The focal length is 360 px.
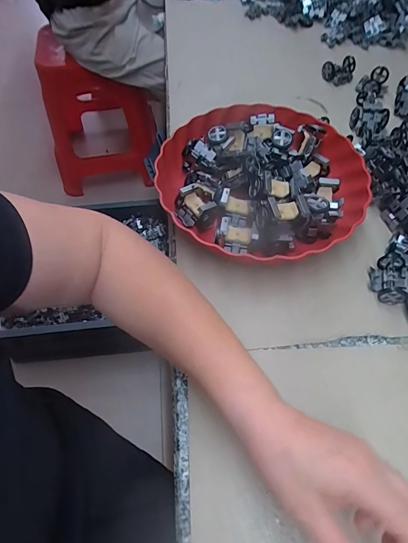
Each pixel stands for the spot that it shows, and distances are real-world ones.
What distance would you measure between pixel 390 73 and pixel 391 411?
54.2 cm

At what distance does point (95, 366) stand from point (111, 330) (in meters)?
0.271

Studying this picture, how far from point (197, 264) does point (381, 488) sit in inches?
10.39

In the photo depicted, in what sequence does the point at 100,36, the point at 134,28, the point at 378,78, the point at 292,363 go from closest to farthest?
the point at 292,363 → the point at 378,78 → the point at 134,28 → the point at 100,36

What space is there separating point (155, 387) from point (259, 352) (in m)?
0.730

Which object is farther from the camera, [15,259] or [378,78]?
[378,78]

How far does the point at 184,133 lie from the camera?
0.462m

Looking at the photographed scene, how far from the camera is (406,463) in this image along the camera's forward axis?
311 mm

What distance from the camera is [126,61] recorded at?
1057mm

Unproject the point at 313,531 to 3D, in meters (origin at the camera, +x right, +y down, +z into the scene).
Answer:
(0.069, 0.164, 0.224)

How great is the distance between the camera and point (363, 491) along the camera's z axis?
0.717ft

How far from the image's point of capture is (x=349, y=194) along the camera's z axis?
43.5 centimetres

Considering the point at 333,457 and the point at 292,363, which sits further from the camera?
the point at 292,363

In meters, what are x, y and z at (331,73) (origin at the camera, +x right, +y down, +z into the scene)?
(0.209, -0.324, 0.584)

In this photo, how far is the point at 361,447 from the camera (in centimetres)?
24.0

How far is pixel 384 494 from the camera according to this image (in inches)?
8.66

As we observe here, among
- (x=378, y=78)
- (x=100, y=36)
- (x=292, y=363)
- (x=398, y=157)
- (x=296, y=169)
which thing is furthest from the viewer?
(x=100, y=36)

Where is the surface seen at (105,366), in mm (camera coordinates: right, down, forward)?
(-314, 304, 1134)

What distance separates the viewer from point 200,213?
0.413 m

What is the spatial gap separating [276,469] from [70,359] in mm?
1055

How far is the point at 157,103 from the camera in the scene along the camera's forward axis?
1.585 metres

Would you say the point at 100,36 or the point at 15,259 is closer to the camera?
the point at 15,259

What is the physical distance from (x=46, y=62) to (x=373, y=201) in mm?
1564
